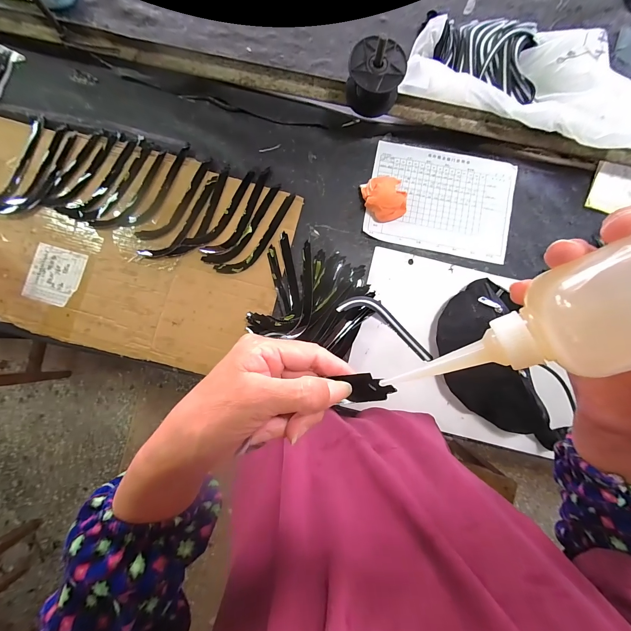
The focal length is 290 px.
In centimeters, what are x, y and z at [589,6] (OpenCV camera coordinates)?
(62.4, -70.4, 65.1)

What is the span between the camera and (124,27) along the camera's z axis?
2.049ft

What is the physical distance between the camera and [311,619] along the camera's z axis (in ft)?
0.57

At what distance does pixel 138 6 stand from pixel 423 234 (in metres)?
0.81

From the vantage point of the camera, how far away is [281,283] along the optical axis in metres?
0.57

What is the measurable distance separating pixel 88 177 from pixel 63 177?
0.162 feet

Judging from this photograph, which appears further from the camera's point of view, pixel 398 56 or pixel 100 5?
pixel 100 5

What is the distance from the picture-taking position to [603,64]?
0.54 meters

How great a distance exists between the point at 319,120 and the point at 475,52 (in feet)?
1.10

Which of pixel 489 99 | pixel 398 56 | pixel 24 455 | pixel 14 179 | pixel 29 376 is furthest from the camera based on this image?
pixel 24 455

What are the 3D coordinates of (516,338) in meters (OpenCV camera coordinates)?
(0.099, 0.011, 0.141)

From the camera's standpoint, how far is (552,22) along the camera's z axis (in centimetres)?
64.5

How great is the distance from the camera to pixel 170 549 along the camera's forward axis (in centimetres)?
17.9

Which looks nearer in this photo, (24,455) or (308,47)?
(308,47)

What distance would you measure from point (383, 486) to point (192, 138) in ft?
2.31

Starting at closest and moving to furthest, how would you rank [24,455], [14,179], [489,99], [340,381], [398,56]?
1. [340,381]
2. [398,56]
3. [489,99]
4. [14,179]
5. [24,455]

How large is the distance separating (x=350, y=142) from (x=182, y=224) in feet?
1.27

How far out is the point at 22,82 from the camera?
0.62 metres

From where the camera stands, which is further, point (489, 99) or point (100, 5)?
point (100, 5)

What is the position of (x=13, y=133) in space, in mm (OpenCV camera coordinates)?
(-623, -375, 591)

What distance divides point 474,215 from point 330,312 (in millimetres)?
362

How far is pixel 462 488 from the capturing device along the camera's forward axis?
0.26m

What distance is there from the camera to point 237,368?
0.17 meters
